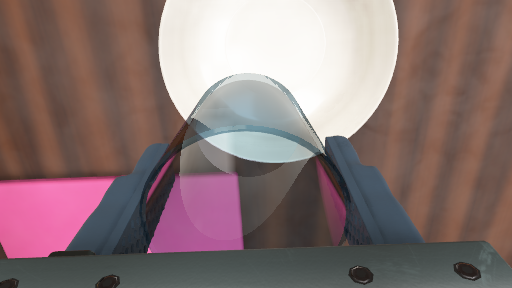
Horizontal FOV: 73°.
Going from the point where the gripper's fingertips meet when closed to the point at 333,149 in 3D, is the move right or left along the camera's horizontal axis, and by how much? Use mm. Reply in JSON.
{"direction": "right", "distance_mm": 36}

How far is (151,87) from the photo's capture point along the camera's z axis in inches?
12.91

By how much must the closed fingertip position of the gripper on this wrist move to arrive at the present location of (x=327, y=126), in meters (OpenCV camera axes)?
(0.068, -0.022, 0.144)

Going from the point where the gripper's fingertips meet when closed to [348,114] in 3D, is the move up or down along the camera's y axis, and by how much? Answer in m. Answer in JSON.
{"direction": "up", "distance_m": 0.032}

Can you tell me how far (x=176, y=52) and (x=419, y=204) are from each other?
0.305 metres

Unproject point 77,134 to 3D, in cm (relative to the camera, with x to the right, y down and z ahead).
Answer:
(-18.0, -1.0, 34.9)

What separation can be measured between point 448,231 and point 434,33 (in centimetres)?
23.3

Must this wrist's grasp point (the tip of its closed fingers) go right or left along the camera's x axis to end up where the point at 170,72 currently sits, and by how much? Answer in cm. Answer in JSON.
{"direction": "left", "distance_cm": 6.4}

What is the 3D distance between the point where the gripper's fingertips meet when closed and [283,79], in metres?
0.170

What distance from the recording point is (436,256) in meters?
0.072

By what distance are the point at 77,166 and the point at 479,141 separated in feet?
1.373

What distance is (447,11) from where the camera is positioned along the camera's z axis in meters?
0.299

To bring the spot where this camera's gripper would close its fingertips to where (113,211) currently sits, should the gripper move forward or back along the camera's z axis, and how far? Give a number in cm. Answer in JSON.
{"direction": "back", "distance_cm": 5.2}

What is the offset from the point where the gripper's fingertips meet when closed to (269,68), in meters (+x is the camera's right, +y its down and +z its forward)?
(0.016, -0.075, 0.149)

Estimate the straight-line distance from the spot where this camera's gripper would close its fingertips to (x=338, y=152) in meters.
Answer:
0.043

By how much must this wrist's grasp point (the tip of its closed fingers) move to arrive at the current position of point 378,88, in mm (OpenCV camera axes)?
(102, -51, 113)

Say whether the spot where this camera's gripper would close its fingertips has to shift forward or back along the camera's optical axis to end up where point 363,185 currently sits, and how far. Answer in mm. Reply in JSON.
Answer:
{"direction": "back", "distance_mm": 45}

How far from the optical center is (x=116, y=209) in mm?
113

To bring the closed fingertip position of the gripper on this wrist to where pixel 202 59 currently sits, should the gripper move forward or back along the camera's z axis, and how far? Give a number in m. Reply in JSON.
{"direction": "forward", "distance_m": 0.137}

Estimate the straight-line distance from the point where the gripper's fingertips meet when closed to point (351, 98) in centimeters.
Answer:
17.0
